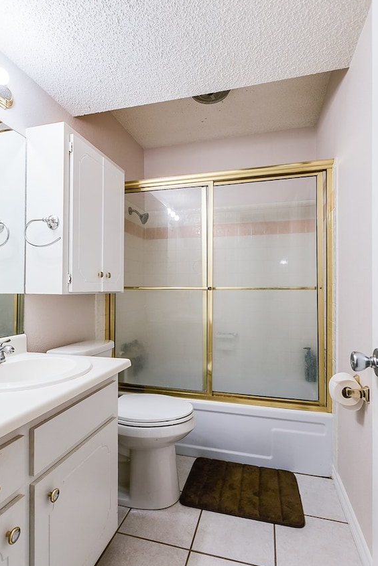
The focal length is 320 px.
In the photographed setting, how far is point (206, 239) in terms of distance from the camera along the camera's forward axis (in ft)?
7.38

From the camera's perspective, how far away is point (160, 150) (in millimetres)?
2938

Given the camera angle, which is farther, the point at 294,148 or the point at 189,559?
the point at 294,148

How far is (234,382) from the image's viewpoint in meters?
2.18

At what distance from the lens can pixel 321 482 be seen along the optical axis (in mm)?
1862

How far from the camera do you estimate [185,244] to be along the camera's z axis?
231 centimetres

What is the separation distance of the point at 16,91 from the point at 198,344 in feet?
5.92

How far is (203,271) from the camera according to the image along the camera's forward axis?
7.43 ft

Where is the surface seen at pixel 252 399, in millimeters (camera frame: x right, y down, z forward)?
(420, 774, 2119)

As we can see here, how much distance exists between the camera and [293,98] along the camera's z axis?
2228 millimetres

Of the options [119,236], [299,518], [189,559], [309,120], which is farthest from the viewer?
[309,120]

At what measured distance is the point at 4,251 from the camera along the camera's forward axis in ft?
4.71

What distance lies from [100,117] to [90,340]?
1.58 m

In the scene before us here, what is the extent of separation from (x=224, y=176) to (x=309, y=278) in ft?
2.96

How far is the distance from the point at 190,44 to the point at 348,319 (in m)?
1.50

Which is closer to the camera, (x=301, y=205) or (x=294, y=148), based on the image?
(x=301, y=205)

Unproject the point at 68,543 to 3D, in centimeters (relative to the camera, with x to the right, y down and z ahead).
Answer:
(-37, 81, 97)

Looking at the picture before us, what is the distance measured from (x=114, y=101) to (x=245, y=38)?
0.80 m

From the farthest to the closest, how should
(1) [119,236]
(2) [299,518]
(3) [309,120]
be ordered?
(3) [309,120] → (1) [119,236] → (2) [299,518]

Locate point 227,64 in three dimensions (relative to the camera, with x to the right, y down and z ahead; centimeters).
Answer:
(19, -106, 154)

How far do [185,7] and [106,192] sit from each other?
0.96m

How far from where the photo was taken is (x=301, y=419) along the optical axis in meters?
1.98

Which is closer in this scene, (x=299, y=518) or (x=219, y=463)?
(x=299, y=518)
